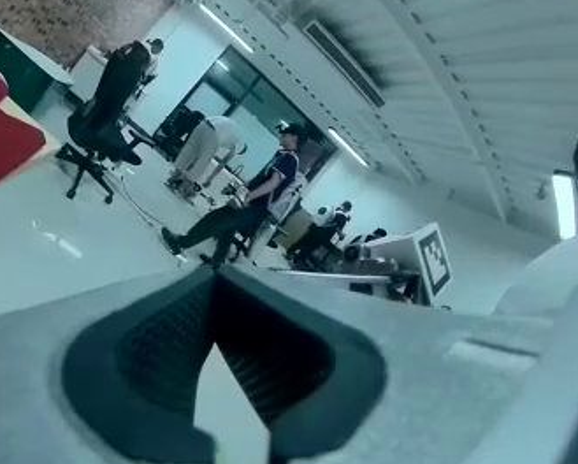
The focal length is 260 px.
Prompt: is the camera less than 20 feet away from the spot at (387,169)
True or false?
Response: True.

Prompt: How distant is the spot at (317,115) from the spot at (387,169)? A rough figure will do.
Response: 5 feet.

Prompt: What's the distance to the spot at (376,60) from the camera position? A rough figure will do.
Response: 9 feet.

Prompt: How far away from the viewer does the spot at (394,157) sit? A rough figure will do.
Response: 14 feet.

